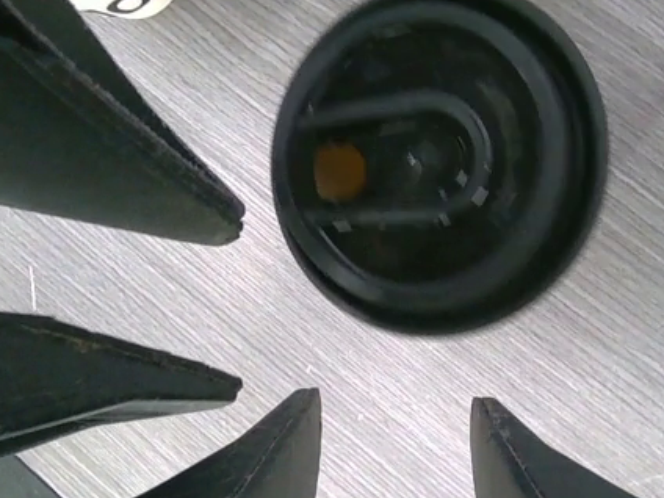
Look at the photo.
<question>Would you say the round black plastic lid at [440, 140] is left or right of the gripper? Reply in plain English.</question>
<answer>Right, as far as I can tell.</answer>
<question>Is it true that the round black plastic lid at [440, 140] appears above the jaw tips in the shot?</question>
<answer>Yes.</answer>
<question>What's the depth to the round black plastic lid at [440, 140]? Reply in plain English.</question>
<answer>About 14.5 cm from the camera.</answer>
